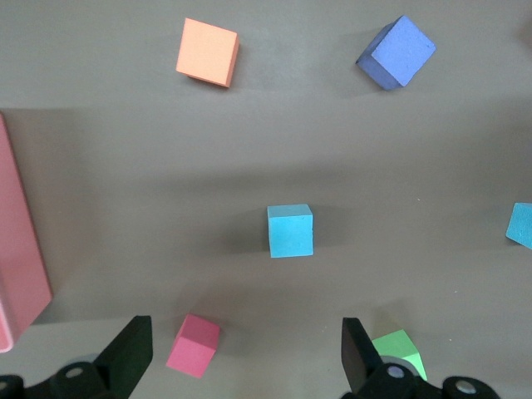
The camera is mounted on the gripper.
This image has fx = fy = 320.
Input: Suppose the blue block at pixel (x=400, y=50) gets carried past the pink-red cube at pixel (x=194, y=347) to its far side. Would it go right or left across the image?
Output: Left
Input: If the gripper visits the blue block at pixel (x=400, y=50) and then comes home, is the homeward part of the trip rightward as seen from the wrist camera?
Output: No
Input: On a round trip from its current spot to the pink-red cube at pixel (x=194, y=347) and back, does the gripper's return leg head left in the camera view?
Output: No
